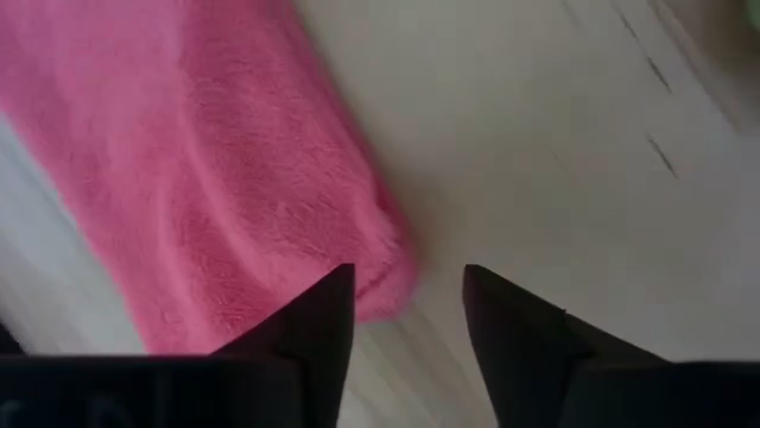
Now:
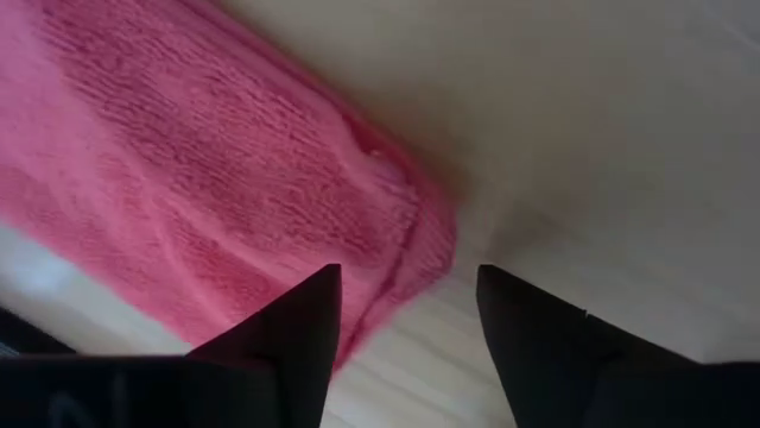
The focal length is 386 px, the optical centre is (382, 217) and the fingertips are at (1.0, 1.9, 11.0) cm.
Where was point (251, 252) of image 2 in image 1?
[248, 241]
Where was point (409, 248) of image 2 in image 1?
[378, 286]
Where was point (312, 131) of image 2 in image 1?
[344, 175]
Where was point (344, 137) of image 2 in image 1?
[366, 189]
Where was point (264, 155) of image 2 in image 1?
[297, 175]
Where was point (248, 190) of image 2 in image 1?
[271, 194]
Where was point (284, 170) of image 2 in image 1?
[307, 192]
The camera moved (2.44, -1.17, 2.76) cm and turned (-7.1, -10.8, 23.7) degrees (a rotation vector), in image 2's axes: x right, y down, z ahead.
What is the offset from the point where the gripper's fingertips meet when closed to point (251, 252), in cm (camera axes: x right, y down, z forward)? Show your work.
Same point in image 1: (248, 241)
Lens distortion: small
With the camera's turn undone = (248, 241) rotated by (7.1, 10.8, -23.7) degrees = (334, 229)
Parallax in x = 334 - 251 = 83 px
Pixels from centre = 334 - 382 = -48 px
Depth = (focal length * move right - pixels from centre * move ahead) / parallax = (386 * 2.44 - (-48) * 2.76) / 83 = (941.84 - (-132.48)) / 83 = 1074.32 / 83 = 12.9 cm
Right of the camera = (x - centre x) * depth / focal length = (251 - 382) * 12.9 / 386 = -4.4 cm
Down from the camera = (y - centre y) * depth / focal length = (252 - 217) * 12.9 / 386 = 1.2 cm
Offset = (right, down, depth) - fingertips = (-4.4, 1.2, 12.9) - (1.0, 1.9, 11.0) = (-5.4, -0.7, 1.9) cm
Is that point where the fingertips would close? no
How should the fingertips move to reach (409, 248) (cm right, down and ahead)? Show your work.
Same point in image 1: (378, 286)
Lens distortion: small
With the camera's turn undone = (378, 286) rotated by (7.1, 10.8, -23.7) degrees = (468, 220)
Parallax in x = 468 - 409 = 59 px
Pixels from centre = 468 - 382 = 86 px
Depth = (focal length * move right - pixels from centre * move ahead) / parallax = (386 * 2.44 - 86 * 2.76) / 59 = (941.84 - 237.36) / 59 = 704.48 / 59 = 11.9 cm
Right of the camera = (x - centre x) * depth / focal length = (409 - 382) * 11.9 / 386 = 0.8 cm
Down from the camera = (y - centre y) * depth / focal length = (248 - 217) * 11.9 / 386 = 1.0 cm
Offset = (right, down, depth) - fingertips = (0.8, 1.0, 11.9) - (1.0, 1.9, 11.0) = (-0.2, -0.9, 0.9) cm
Is that point where the fingertips would close? maybe
